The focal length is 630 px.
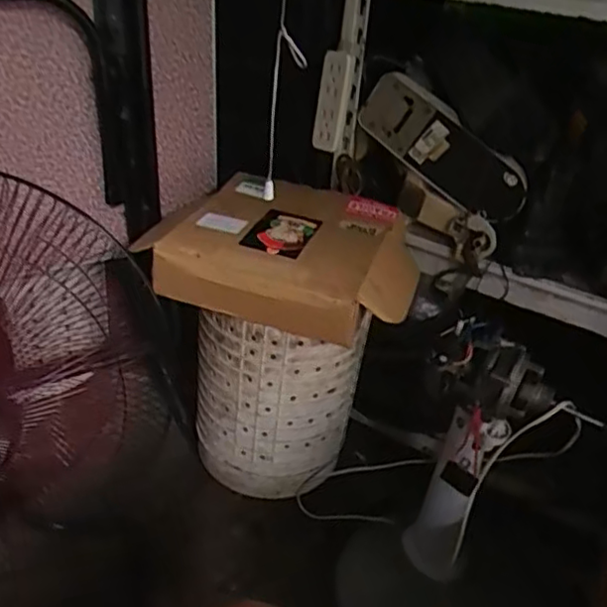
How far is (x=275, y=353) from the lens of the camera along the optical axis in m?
0.843

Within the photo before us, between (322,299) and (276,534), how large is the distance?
18.18 inches

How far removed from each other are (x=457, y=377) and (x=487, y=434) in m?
0.097

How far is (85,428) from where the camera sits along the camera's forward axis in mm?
1145

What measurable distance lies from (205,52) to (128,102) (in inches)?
6.25

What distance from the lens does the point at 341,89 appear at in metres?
0.892

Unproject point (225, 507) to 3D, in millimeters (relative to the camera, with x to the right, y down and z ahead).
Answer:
(-126, 329, 1022)

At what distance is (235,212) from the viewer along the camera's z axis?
86.5 centimetres

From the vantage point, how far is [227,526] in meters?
1.008

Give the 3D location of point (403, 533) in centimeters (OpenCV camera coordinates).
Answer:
(15.1, 34.8, 95.7)

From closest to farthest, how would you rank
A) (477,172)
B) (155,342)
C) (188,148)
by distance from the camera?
(477,172) < (188,148) < (155,342)

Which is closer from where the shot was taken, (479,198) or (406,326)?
(479,198)

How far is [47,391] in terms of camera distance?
1.048m

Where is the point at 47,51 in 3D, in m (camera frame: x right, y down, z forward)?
(-0.309, -0.304, 0.762)

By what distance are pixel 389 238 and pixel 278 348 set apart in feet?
0.703

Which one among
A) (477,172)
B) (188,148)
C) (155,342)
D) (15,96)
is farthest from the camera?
(155,342)

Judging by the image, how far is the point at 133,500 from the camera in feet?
3.285

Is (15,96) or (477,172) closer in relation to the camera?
(15,96)

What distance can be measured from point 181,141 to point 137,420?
1.681 ft

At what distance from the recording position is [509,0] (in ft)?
2.642

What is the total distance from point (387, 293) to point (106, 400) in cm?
61.0

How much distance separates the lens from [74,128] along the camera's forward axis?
864 mm

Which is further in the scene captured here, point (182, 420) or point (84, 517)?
point (182, 420)
